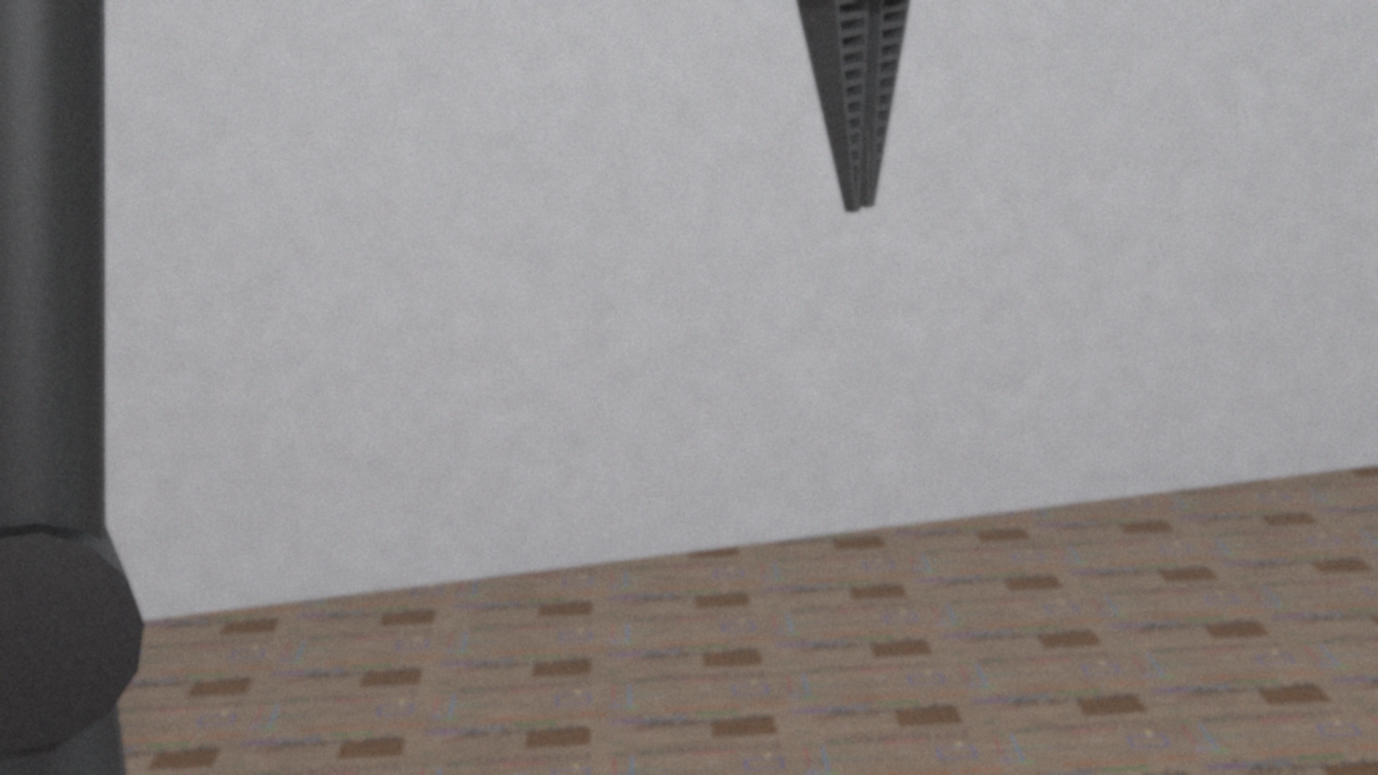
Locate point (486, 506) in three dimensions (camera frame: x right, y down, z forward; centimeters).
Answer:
(-36.8, 21.6, 357.8)

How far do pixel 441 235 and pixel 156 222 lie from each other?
48.2cm

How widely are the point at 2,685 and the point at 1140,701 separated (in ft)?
8.017

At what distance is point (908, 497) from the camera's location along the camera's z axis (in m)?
3.791

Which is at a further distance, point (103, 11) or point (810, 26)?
point (810, 26)

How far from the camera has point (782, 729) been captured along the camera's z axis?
2884 millimetres

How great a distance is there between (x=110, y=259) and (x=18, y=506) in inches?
107.83

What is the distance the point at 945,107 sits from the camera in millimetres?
3636

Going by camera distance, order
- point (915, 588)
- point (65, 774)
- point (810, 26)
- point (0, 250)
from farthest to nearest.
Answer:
1. point (915, 588)
2. point (810, 26)
3. point (65, 774)
4. point (0, 250)

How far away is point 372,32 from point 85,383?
2731mm

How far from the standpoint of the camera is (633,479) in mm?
3639

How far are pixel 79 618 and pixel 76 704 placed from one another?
0.105 ft

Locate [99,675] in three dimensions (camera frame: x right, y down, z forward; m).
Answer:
(-0.209, 0.102, 0.699)

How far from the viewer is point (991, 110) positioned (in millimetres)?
3661

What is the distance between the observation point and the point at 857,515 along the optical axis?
377.3 cm

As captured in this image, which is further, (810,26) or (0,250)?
(810,26)

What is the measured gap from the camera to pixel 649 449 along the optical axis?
3.634 meters

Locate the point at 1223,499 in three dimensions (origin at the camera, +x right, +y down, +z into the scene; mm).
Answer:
(1053, 220, 3870)

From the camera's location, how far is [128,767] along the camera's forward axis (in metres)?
2.854

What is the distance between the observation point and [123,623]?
0.698 metres

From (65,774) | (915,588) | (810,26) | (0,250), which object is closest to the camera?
(0,250)

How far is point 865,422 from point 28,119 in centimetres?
312.5
